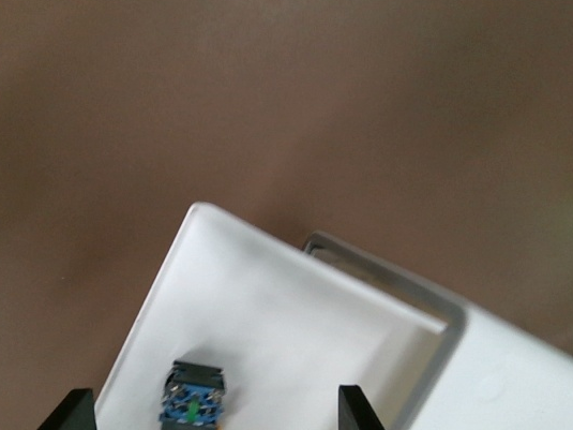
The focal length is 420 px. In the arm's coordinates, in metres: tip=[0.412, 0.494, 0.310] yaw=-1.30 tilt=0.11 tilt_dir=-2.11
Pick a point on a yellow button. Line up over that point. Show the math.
Yellow button: pixel (189, 426)
Where the gripper would land: (213, 310)
Error right in the image ≈ -0.018 m
Error up in the image ≈ -0.068 m
Image right, in the arm's axes = (cos(yaw), sin(yaw)) = (cos(-1.30), sin(-1.30)) = (0.267, -0.964)
Image up, in the arm's axes = (-sin(yaw), cos(yaw)) = (0.964, 0.267)
Move = error right · image right + error up · image up = -0.018 · (0.267, -0.964) + (-0.068) · (0.964, 0.267) = (-0.070, -0.001) m
Goal = tip + move = (0.412, 0.494) + (-0.070, -0.001) = (0.342, 0.493) m
Length of the move = √((-0.070)² + (-0.001)²) = 0.070 m
Lined up to begin with (within 0.02 m)? 0.070 ≥ 0.02, so no
